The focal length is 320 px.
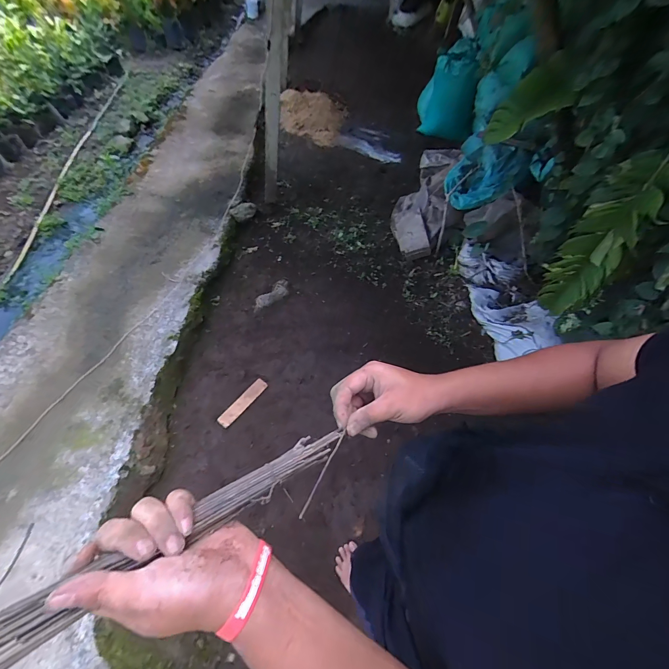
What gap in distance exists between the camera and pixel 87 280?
190.3 cm

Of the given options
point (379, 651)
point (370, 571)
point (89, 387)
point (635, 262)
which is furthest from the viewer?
point (89, 387)

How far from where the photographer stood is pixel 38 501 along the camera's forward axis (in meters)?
1.205

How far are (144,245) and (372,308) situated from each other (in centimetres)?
155.0

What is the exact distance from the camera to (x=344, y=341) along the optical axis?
177.1cm

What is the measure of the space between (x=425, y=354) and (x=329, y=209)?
1.440m

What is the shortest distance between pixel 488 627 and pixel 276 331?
1.552 m

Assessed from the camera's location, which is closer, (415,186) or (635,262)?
(635,262)

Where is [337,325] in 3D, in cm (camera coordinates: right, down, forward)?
(1.5, -5.2, 182.8)

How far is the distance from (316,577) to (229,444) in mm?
643

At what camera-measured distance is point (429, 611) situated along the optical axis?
15.10 inches

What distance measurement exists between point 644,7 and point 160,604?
4.197 feet

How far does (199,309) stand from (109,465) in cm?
86.1

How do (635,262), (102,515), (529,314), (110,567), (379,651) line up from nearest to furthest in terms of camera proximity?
(110,567) < (379,651) < (635,262) < (102,515) < (529,314)

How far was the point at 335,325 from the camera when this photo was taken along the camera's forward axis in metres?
1.826

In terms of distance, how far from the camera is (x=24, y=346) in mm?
1597

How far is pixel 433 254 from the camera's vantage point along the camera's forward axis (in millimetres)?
2102

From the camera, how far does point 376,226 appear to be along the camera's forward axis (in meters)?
2.355

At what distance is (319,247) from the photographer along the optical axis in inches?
87.41

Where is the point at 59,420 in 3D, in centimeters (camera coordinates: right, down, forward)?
(-120.7, 37.9, 139.1)

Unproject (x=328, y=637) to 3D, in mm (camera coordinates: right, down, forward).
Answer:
(-4, 236, 247)

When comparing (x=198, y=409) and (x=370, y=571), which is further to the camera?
(x=198, y=409)

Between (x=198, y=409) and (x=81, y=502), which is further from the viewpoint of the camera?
(x=198, y=409)
